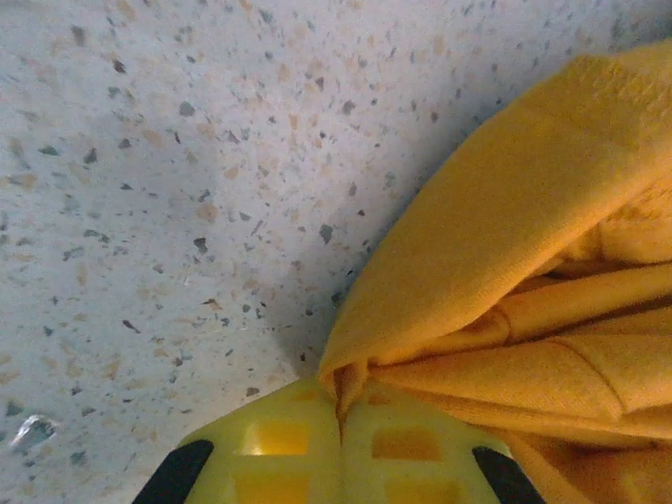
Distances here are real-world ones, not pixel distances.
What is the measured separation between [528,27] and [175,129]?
9.7 cm

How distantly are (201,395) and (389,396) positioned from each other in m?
0.04

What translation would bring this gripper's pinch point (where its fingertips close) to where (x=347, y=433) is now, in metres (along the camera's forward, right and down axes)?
(-0.027, 0.001, -0.005)

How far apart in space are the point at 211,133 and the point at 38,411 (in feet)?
0.20

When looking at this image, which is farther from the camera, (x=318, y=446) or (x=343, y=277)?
(x=343, y=277)

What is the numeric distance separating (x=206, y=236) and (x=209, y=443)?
3.9 centimetres

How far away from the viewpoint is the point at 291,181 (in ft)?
0.29

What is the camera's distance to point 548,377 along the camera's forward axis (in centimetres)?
9.5

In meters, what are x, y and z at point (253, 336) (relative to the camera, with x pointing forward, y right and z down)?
(0.091, -0.018, 0.019)

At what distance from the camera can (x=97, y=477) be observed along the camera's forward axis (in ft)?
0.27

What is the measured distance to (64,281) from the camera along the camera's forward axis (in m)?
0.07

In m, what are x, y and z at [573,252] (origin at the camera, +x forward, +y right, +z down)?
(0.113, 0.066, 0.000)

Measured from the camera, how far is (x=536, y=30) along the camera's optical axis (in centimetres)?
11.2

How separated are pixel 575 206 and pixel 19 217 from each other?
10.4 cm

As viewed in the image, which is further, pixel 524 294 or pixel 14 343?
pixel 524 294

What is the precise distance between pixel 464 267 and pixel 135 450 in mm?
78

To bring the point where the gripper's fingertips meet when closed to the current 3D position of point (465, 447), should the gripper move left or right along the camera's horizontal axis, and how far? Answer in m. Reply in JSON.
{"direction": "right", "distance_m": 0.019}

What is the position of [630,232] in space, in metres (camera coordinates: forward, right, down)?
(0.109, 0.079, -0.005)

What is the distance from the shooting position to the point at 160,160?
0.08 m

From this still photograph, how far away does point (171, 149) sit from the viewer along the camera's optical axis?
78mm

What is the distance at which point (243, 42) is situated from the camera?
3.16 inches

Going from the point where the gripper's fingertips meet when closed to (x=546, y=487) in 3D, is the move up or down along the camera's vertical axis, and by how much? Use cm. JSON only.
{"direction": "down", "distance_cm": 2.6}

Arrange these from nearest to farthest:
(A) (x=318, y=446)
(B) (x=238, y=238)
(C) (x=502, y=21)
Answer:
(A) (x=318, y=446)
(B) (x=238, y=238)
(C) (x=502, y=21)

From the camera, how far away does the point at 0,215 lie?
0.07 metres

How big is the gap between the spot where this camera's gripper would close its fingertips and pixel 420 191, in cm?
5.3

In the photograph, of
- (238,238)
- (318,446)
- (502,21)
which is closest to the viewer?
(318,446)

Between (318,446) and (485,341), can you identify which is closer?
(318,446)
